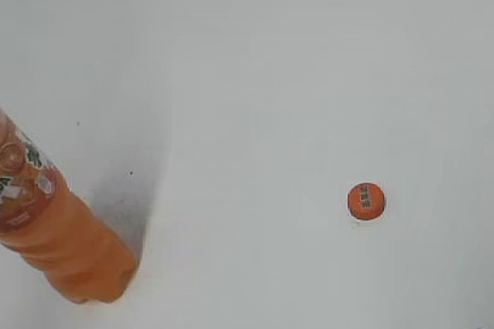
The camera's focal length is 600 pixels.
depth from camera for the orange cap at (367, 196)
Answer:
45.8 cm.
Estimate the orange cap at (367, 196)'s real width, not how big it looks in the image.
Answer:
2.8 cm.
